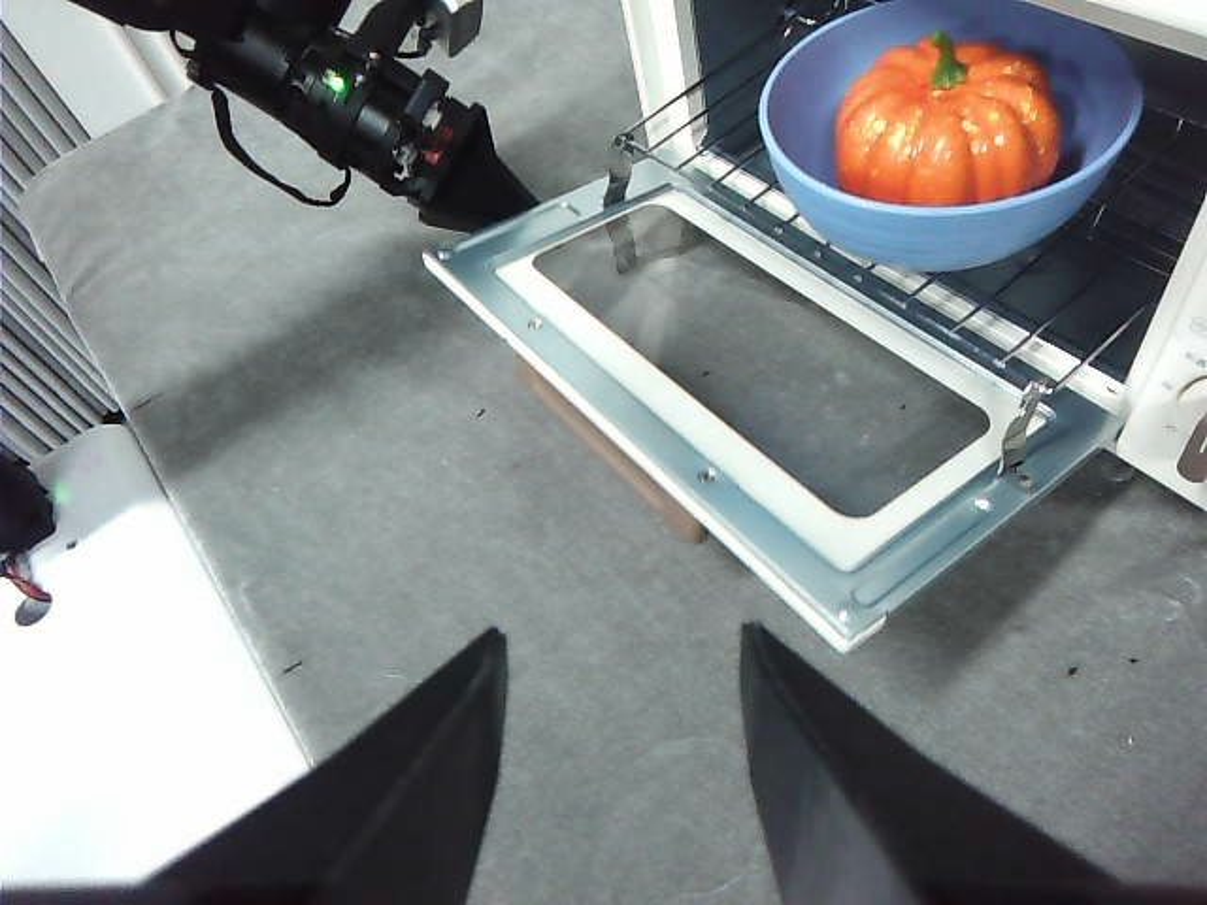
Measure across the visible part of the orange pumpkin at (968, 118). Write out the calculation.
Real size ≈ 8.0 cm
Edges: (838, 118), (1058, 118)
Size in pixels = 1058 − 838 = 220 px
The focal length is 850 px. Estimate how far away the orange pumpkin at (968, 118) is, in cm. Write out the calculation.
Distance = focal length × real size ÷ size in pixels = 850 × 8.0 ÷ 220 = 30.9 cm
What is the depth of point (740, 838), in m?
0.313
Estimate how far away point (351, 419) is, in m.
0.471
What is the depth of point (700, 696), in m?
0.346
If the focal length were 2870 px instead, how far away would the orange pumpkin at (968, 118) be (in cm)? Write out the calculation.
Distance = focal length × real size ÷ size in pixels = 2870 × 8.0 ÷ 220 = 104.4 cm
